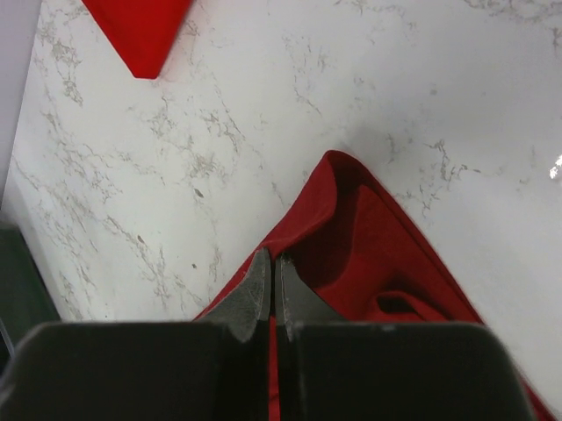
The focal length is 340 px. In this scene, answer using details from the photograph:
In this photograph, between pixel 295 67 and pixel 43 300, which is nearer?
pixel 295 67

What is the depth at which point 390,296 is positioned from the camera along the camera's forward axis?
216 mm

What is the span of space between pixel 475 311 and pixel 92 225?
0.466 meters

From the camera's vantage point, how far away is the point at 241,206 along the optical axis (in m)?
0.301

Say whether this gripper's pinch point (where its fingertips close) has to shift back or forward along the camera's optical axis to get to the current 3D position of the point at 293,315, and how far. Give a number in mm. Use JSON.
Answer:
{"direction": "back", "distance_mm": 69}

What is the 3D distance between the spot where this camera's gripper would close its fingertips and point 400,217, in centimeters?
10.8

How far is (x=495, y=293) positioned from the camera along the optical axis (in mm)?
199

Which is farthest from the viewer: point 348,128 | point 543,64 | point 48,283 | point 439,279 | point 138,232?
point 48,283

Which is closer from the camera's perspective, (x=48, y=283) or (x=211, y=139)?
(x=211, y=139)

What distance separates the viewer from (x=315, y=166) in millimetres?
250

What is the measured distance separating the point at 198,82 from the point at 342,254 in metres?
0.197

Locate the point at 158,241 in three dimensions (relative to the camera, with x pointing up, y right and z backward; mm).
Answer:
(-34, -137, -387)

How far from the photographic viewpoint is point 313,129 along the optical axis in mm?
245

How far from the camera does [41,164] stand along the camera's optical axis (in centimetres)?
53.2

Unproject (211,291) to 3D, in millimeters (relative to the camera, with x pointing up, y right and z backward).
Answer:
(-82, -70, -351)

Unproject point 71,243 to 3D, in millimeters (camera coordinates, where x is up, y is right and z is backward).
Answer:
(-50, -322, -528)

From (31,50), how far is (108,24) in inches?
9.72

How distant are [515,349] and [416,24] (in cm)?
19.7

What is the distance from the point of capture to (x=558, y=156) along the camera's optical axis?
0.169 m

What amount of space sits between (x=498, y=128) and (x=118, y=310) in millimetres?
494

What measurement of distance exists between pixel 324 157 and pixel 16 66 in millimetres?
499

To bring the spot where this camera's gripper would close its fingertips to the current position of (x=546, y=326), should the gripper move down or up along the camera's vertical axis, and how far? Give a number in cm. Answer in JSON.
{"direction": "down", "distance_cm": 4.3}

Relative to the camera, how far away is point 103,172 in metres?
0.427

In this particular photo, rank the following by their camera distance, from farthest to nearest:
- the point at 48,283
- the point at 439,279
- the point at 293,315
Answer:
the point at 48,283 → the point at 439,279 → the point at 293,315

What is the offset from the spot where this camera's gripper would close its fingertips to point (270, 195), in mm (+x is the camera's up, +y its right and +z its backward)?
(34, -5, -131)

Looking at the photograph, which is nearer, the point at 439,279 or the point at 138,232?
the point at 439,279

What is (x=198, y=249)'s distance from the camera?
34.9 centimetres
